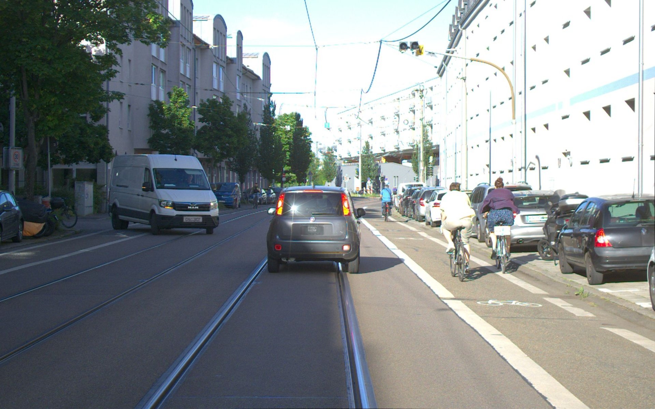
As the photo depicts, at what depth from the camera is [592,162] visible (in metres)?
35.5

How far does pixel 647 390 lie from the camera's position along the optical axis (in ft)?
30.4

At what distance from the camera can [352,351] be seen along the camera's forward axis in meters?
11.0

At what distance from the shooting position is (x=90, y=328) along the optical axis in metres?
12.5

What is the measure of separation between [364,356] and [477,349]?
132cm

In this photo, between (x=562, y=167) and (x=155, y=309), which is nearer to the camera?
(x=155, y=309)

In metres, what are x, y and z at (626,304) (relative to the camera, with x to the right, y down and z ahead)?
(4.08, 1.40, 15.85)

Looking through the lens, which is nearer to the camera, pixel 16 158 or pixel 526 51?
pixel 526 51

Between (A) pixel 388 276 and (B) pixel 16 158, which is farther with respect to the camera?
(B) pixel 16 158

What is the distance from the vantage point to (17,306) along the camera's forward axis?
14667 mm

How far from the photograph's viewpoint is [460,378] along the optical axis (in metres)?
9.42

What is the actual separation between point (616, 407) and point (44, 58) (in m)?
29.3

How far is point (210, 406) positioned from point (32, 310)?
6.65 meters

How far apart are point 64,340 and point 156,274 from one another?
327 inches

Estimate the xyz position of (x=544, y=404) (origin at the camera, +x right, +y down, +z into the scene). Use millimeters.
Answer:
(1596, 1475, 8496)

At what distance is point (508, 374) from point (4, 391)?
406 centimetres

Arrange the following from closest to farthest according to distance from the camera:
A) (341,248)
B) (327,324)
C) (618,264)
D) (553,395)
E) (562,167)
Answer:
(553,395), (327,324), (618,264), (341,248), (562,167)

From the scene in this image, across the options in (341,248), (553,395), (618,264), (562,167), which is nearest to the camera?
(553,395)

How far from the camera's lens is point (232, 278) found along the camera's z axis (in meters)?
19.0

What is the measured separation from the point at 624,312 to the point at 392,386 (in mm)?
7264

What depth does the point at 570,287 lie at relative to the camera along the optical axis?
19.1 m

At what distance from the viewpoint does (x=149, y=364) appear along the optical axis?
390 inches

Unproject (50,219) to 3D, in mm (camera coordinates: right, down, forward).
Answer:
(-7986, 544, 34002)
